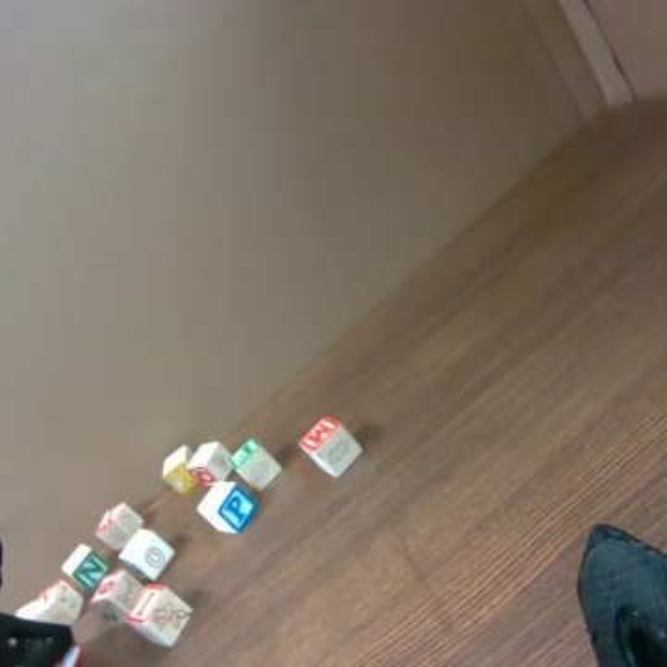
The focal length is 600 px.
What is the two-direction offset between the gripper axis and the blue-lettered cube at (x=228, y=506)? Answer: 5.2 cm to the left / 26.1 cm down
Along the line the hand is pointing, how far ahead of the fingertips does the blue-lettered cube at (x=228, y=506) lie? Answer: 31.4 cm
